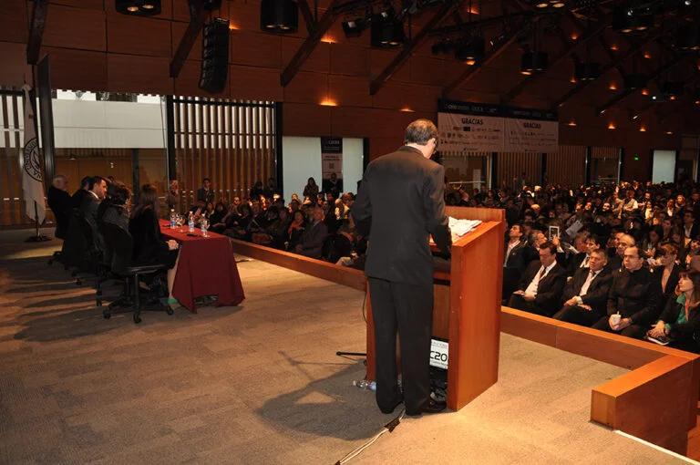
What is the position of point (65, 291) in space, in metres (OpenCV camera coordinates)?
(-3.18, 0.66, 6.37)

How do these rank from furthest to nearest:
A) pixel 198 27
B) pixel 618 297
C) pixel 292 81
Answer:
pixel 292 81, pixel 198 27, pixel 618 297

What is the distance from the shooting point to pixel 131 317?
519cm

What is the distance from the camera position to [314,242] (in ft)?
26.5

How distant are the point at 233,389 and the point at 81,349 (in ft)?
5.08

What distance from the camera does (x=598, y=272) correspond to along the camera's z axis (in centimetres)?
499

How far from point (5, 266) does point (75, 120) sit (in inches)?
206

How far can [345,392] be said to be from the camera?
338 centimetres

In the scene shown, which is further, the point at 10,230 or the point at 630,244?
the point at 10,230

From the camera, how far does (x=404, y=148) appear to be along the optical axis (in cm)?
286

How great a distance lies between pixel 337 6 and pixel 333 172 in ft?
14.9

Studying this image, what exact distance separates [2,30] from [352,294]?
953 cm

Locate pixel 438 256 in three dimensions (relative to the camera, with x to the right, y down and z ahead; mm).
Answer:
(496, 135, 3186)

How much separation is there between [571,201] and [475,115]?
5.59m

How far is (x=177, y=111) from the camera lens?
13.2 m

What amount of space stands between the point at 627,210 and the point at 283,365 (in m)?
10.3

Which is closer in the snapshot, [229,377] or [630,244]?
[229,377]

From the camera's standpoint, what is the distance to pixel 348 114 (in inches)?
620

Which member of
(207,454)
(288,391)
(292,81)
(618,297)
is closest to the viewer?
(207,454)

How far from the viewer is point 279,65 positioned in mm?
14375

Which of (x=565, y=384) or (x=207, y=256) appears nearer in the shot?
(x=565, y=384)

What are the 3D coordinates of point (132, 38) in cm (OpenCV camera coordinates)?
(-470, -418, 1234)

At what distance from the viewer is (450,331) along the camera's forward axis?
9.88ft
